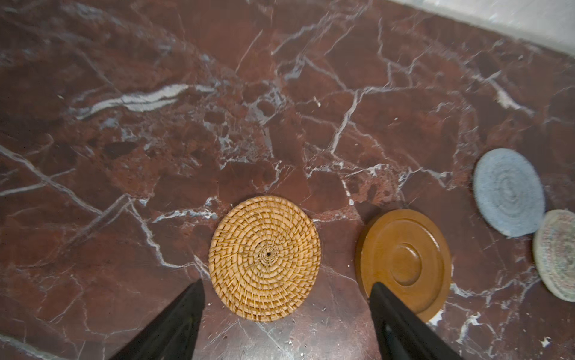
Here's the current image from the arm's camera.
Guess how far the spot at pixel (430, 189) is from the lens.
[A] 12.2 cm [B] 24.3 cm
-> B
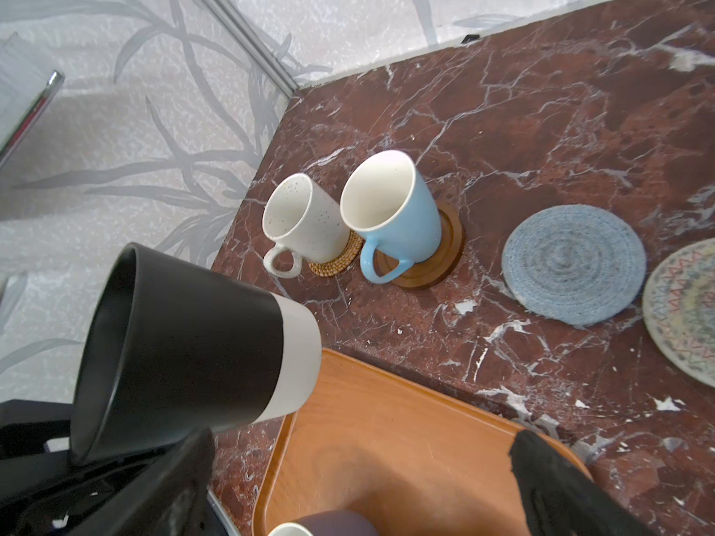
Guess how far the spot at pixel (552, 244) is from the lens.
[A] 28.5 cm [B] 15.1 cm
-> A
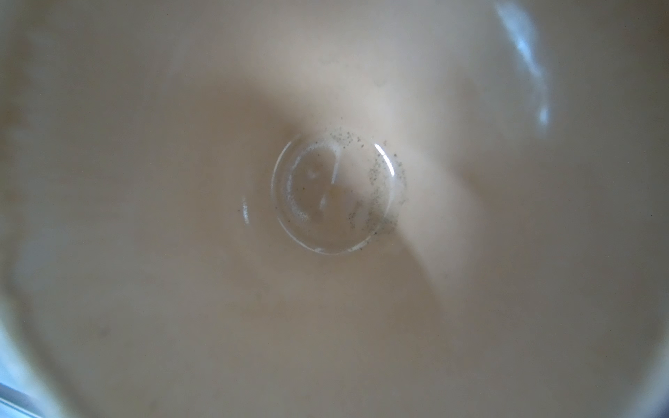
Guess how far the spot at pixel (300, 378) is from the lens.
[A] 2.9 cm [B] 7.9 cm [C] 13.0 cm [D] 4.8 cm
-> B
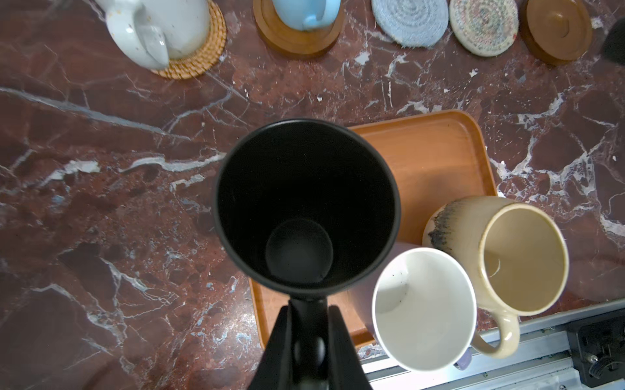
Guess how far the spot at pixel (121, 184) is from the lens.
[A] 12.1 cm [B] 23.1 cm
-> B
